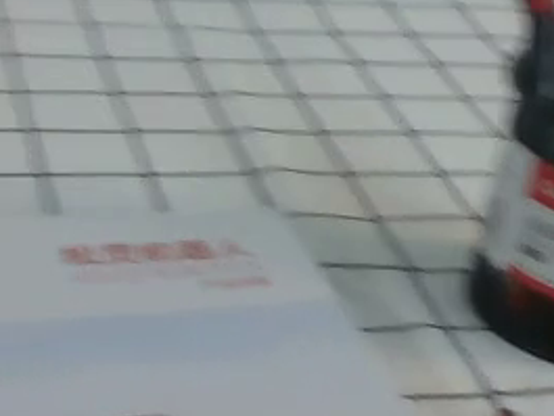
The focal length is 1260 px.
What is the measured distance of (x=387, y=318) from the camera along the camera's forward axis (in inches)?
19.69

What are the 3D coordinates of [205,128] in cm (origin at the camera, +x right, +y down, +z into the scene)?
(-3.5, -3.9, 61.5)

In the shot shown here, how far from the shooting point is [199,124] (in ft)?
2.028

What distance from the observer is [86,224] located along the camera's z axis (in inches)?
17.31

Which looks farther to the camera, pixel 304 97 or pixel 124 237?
pixel 304 97

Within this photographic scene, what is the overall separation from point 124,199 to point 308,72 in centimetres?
17.3

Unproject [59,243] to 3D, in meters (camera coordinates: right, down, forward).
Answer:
(-0.074, 0.012, 0.427)

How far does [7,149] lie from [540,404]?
0.261 meters

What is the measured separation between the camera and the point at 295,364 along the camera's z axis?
390mm

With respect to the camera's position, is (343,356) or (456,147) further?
(456,147)

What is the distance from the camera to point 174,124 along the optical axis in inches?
24.19

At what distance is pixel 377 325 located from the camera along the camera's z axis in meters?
0.495

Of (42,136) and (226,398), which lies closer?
(226,398)

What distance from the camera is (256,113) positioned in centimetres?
63.4

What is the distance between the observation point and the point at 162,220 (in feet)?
1.475

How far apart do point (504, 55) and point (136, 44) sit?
0.212 meters

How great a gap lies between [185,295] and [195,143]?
0.198 meters

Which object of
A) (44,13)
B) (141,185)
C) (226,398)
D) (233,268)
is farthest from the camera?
(44,13)

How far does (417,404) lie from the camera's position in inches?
18.00

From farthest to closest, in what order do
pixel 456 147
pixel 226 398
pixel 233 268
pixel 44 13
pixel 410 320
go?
pixel 44 13 > pixel 456 147 > pixel 410 320 > pixel 233 268 > pixel 226 398

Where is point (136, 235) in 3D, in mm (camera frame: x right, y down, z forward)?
(-49, 10, 439)

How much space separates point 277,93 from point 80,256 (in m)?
0.256

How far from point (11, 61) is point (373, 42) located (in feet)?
0.684
